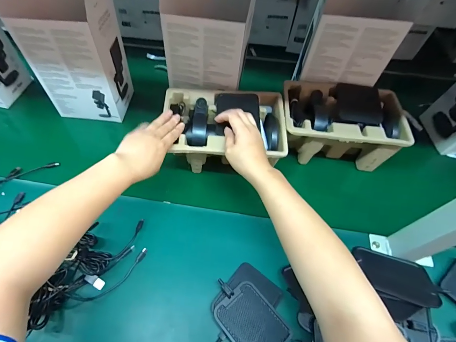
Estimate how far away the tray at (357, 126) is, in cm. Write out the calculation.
Edge pixels: (285, 125), (412, 131)
True size ≈ 26.6 cm
Apparent size = sqrt((412 - 285)^2 + (131 - 125)^2) = 127 px
Focal length ≈ 260 px
Depth = focal length * true size / apparent size = 260 * 26.6 / 127 = 54.5 cm
